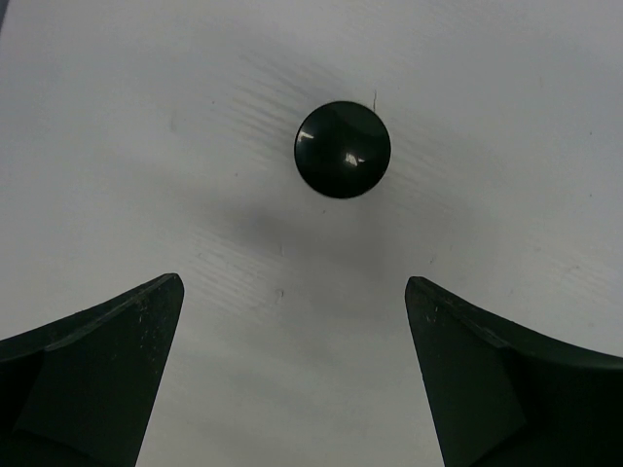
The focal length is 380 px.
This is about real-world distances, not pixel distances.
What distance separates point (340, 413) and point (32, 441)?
19.9cm

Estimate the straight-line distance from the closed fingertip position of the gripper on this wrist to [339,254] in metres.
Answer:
0.073

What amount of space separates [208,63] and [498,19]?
14.9 cm

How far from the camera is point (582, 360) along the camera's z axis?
0.066 meters

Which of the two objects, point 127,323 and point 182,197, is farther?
point 182,197

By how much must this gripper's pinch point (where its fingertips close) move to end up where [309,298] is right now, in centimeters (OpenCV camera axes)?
(0.7, 1.7, 7.5)

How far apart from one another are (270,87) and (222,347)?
6.03 inches

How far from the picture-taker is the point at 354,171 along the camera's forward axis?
17.5 centimetres

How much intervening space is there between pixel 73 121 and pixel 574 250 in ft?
0.947

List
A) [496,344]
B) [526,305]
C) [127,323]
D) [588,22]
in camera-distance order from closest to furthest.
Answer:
[496,344], [127,323], [588,22], [526,305]

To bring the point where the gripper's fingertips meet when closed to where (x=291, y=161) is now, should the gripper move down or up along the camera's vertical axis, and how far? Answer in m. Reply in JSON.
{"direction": "up", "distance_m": 0.060}

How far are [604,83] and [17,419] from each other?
0.878ft

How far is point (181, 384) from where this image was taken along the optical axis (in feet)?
0.783

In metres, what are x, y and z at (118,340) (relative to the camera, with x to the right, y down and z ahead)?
(-0.050, 0.027, 0.101)

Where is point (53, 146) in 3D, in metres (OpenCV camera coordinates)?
(-0.140, -0.051, 0.207)

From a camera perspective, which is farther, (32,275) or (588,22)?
(32,275)

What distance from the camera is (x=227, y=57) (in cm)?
19.5

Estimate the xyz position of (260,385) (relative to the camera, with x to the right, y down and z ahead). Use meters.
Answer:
(-0.029, 0.092, 0.238)

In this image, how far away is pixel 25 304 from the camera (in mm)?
228

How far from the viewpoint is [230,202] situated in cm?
21.2

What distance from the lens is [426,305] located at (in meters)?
0.125

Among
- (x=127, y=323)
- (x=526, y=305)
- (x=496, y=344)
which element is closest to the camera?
(x=496, y=344)

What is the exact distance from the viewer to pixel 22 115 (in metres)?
0.203

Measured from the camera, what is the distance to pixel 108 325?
0.096 m

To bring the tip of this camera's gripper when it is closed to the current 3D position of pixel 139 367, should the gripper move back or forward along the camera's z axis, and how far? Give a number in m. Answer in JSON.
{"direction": "back", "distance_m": 0.036}

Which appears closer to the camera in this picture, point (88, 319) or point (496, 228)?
point (88, 319)

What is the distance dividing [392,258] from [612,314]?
0.137 m
